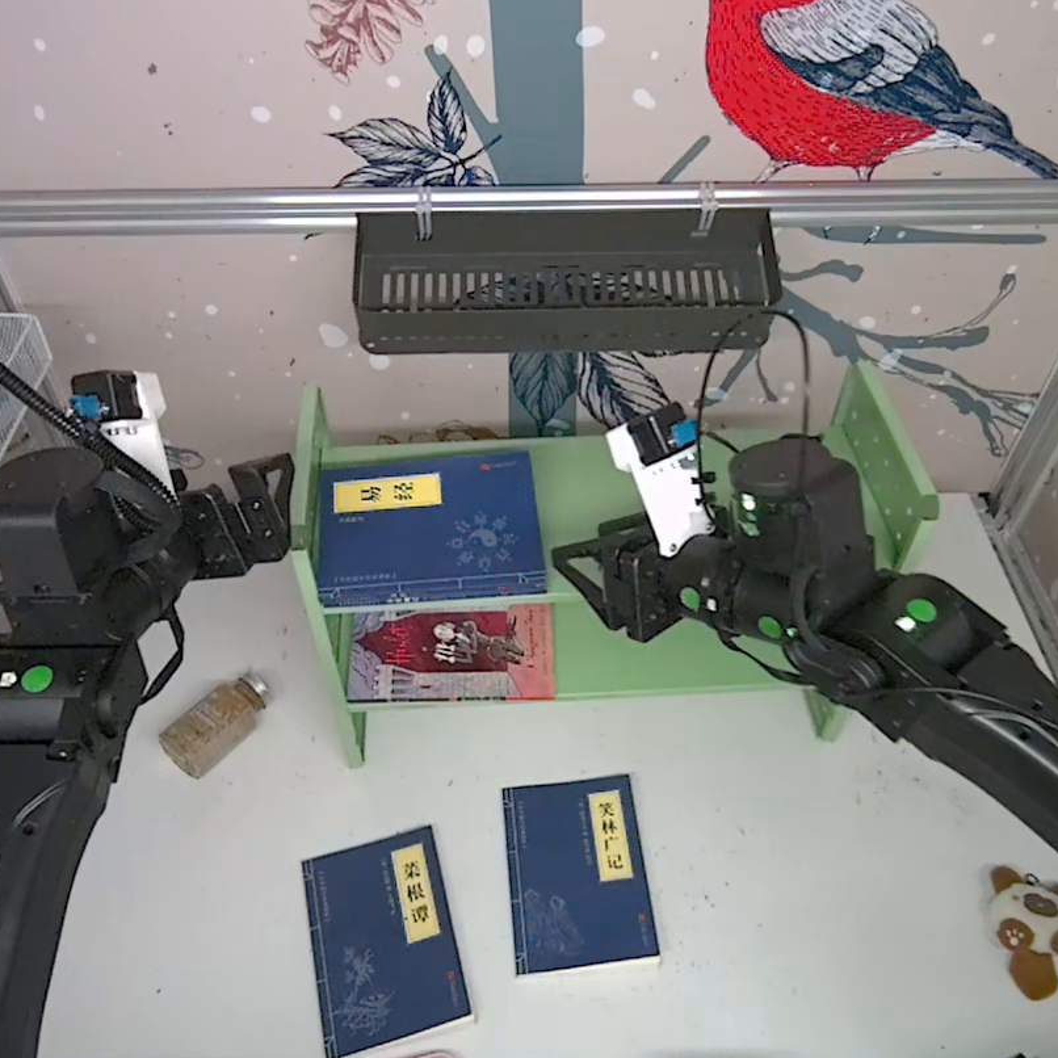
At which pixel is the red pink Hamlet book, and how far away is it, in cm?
(420, 654), 92.5 cm
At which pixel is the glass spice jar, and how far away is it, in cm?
(196, 739), 95.9 cm
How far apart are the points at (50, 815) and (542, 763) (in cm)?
59.7
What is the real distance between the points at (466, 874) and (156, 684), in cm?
42.9
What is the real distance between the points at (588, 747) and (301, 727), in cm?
30.7
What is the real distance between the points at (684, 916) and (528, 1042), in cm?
18.5
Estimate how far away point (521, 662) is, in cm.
91.5
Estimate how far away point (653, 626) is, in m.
0.632
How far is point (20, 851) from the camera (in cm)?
44.4
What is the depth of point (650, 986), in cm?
84.9
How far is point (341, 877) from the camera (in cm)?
90.6
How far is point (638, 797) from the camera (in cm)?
96.3
